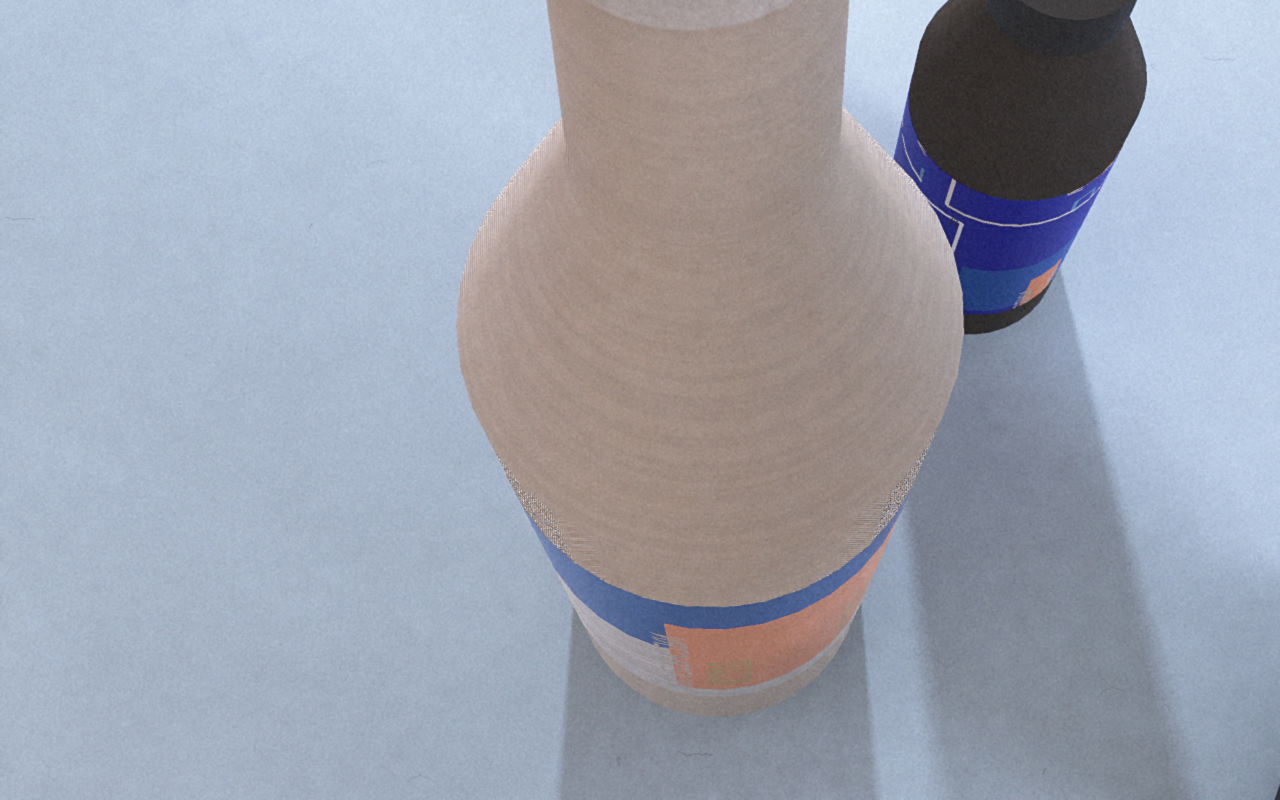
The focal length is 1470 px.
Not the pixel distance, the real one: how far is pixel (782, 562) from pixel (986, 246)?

16.8 centimetres.

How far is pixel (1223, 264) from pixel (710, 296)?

29.4 centimetres.

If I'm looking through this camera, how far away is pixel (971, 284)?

38.2 centimetres.

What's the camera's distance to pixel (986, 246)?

36.0 centimetres.

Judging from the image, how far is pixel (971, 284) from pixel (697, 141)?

25.4 centimetres.

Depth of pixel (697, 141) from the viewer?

14.2 centimetres.

